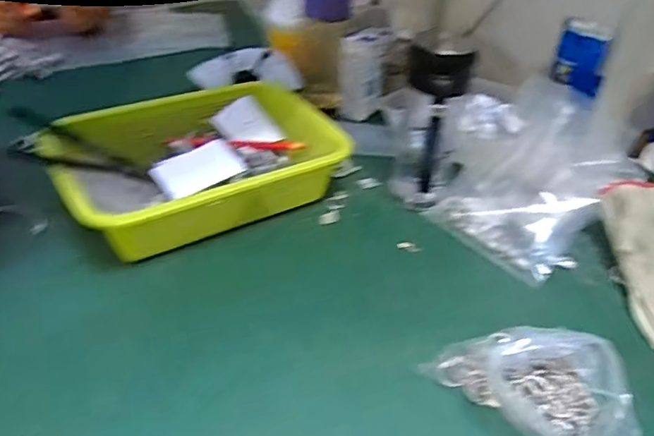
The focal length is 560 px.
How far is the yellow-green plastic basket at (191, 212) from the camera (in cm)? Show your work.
Endpoints: (59, 197), (351, 139)
Actual span ≈ 31.0 cm
Apparent span = √((351 - 59)² + (197 - 139)²) = 298 px
Distance = focal length × actual span / apparent span = 560 × 31.0 / 298 = 58.3 cm
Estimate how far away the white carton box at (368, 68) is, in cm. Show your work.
Endpoints: (367, 28), (357, 121)
Actual span ≈ 12.7 cm
Apparent span = √((367 - 357)² + (121 - 28)²) = 94 px
Distance = focal length × actual span / apparent span = 560 × 12.7 / 94 = 75.7 cm
